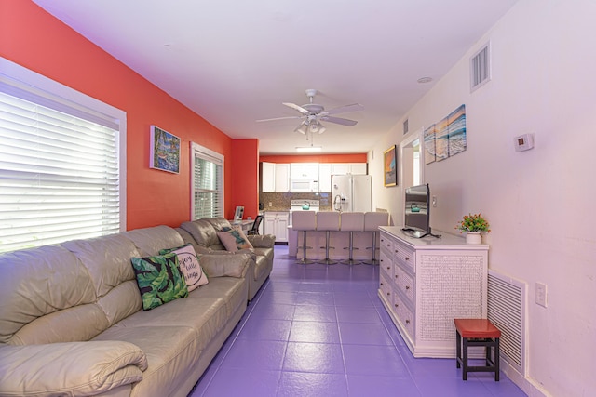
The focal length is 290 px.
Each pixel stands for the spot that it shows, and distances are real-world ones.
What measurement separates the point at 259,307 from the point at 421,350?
1.81 m

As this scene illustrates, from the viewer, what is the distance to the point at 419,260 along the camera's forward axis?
2.42 metres

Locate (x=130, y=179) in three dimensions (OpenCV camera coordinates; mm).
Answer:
(-1722, -192, 3029)

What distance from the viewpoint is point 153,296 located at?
229cm

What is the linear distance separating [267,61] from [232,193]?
13.3ft

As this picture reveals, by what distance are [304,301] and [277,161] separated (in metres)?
5.97

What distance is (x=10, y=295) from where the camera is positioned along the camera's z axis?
4.77 feet

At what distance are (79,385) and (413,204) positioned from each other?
3047 millimetres

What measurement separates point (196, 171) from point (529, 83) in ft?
14.1

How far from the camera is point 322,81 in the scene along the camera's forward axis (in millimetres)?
3389

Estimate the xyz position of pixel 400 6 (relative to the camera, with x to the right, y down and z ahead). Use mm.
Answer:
(725, -1352, 2072)

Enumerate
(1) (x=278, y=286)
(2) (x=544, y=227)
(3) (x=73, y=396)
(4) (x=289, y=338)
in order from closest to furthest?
(3) (x=73, y=396), (2) (x=544, y=227), (4) (x=289, y=338), (1) (x=278, y=286)

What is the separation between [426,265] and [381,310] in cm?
120

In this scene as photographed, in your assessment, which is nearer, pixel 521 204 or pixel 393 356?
pixel 521 204

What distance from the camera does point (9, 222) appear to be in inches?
74.2

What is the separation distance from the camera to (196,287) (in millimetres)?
2703

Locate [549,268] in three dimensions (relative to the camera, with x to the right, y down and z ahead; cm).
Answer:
(150, 42, 175)

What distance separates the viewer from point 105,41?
250 centimetres

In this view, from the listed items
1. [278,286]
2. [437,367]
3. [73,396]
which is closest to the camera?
[73,396]

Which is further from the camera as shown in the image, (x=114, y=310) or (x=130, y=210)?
(x=130, y=210)

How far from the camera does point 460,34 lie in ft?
8.03

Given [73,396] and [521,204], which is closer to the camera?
[73,396]

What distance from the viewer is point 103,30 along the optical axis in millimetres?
2342
